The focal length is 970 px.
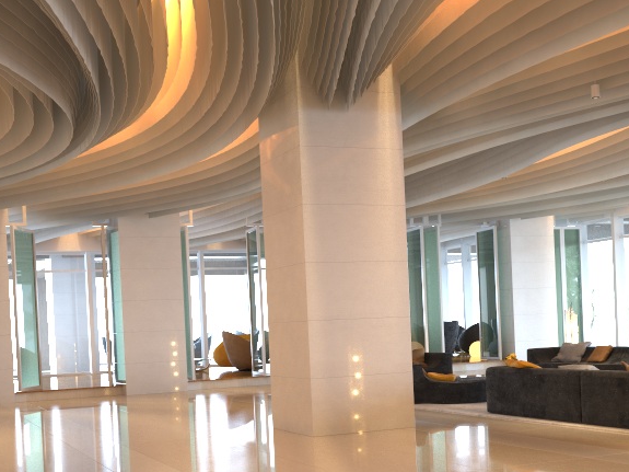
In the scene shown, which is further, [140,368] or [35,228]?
[35,228]

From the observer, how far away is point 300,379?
34.8ft

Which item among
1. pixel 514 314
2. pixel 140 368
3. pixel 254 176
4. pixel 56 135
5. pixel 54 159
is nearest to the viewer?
pixel 56 135

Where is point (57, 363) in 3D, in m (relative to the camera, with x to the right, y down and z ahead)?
(-6.92, 3.42, 26.05)

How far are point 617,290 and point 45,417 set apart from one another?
46.7 ft

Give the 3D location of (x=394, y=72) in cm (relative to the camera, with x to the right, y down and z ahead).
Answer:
(89, -179, 1099)

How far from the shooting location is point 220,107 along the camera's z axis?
37.7ft

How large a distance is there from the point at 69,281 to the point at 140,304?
7.75 meters

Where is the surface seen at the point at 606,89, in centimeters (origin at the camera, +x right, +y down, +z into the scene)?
(318, -158, 1074)

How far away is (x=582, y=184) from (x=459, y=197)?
3101 mm

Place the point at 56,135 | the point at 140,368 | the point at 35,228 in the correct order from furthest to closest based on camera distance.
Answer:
the point at 35,228
the point at 140,368
the point at 56,135

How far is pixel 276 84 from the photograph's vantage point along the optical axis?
1058 cm

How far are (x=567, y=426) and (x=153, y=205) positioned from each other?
10563mm

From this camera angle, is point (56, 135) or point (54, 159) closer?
point (56, 135)

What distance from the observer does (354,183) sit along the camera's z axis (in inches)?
424

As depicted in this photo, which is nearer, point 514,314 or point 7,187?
point 7,187

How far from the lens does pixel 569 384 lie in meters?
10.3

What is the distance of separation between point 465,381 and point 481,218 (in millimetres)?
10163

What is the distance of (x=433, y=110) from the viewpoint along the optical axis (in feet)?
36.1

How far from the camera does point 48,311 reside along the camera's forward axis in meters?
26.1

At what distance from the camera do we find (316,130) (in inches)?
420

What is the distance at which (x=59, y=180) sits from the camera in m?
16.0

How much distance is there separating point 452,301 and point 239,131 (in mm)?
19608
